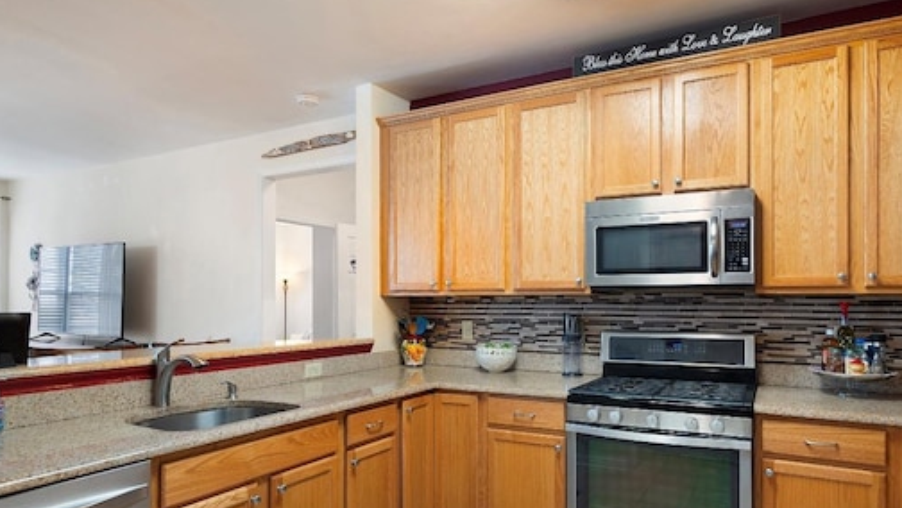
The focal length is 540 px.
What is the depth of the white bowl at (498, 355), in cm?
294.3
